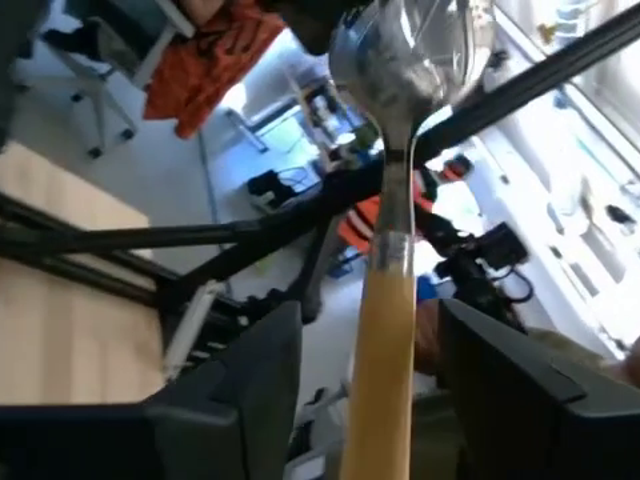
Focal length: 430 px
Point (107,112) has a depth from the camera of 7.9 ft.
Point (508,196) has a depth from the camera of 14.1 ft.
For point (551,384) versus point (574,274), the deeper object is point (574,274).
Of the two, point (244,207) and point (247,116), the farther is point (247,116).
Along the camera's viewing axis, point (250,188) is 12.8 ft out.
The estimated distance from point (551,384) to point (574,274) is 15.0 ft.
